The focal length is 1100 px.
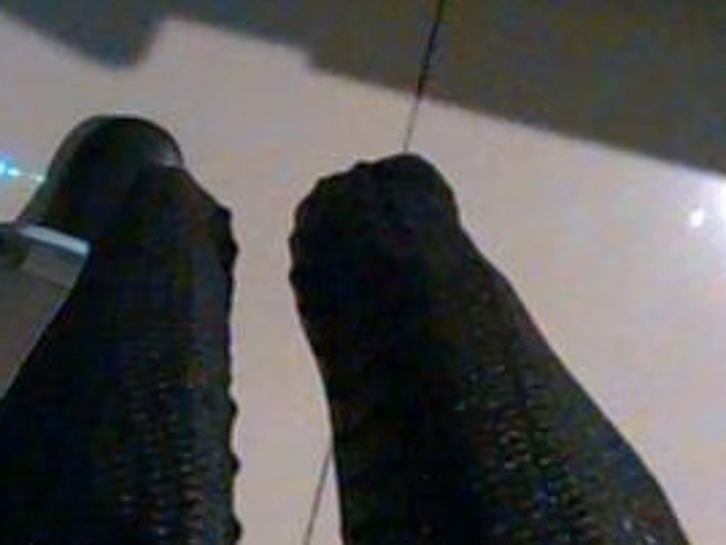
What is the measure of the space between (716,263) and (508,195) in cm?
12.6

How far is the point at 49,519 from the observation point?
2.42 inches

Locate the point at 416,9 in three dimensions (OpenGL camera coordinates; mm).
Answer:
(29, 144, -595)

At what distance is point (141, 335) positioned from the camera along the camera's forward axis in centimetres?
7.1

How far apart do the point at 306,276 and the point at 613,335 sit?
0.57m

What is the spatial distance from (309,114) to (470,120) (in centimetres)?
9.0

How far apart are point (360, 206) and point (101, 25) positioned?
1.681 ft

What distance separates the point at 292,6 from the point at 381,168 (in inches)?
19.86

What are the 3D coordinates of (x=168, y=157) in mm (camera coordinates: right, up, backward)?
(-104, 60, -570)

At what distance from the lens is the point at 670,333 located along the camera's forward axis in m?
0.65

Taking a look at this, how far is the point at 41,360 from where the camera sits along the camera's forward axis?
7.3 centimetres

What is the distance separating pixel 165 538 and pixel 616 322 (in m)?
0.60

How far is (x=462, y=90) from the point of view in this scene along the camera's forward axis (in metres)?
0.61

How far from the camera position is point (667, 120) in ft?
2.09

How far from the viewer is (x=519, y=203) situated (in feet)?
2.04

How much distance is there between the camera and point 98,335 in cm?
7.2

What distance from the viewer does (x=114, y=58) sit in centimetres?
57.1

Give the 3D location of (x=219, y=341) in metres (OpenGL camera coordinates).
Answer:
(-0.010, -0.005, -0.077)
